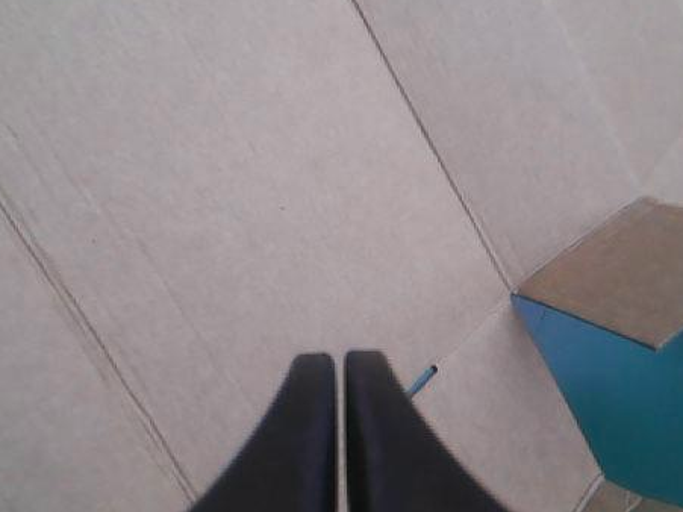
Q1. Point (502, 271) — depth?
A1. about 35.0 centimetres

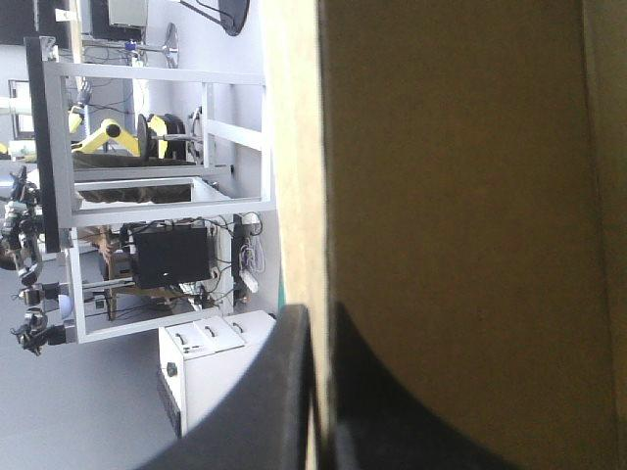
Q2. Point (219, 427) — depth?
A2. about 6.9 centimetres

